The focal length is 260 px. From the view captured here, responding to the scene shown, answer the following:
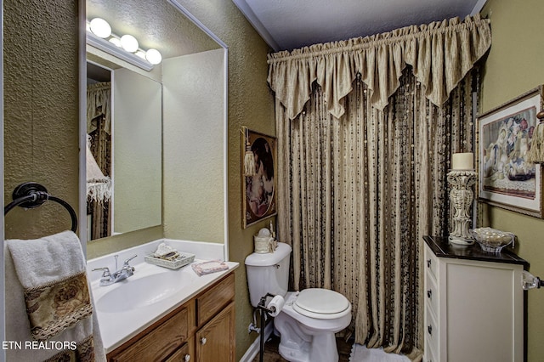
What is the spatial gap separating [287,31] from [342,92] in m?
0.73

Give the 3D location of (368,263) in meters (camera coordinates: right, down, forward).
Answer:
(0.85, 0.73, 2.34)

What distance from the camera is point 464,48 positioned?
192cm

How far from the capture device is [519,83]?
1.46m

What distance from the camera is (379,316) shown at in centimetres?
228

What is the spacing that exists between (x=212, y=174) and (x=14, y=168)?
3.64 ft

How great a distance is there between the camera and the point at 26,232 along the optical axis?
0.73m

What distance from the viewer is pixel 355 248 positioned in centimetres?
236

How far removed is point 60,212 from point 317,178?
198cm

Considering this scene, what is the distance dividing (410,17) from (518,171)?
1451 millimetres

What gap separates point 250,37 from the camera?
210 cm

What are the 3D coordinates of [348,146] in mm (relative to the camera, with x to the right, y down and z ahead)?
(688, -308, 2369)

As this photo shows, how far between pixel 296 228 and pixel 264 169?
649 millimetres

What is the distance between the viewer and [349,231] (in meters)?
2.37

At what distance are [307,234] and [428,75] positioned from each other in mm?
1650

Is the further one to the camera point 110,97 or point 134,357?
point 110,97

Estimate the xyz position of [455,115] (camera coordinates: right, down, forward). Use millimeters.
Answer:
(1447, -520, 2092)

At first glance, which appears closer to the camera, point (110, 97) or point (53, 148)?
point (53, 148)

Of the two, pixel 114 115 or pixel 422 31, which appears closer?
pixel 114 115

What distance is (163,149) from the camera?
1.90 metres

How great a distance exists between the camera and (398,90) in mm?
2244

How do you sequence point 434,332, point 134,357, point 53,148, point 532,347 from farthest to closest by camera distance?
1. point 434,332
2. point 532,347
3. point 134,357
4. point 53,148

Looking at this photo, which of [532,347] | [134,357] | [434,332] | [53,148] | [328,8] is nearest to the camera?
[53,148]
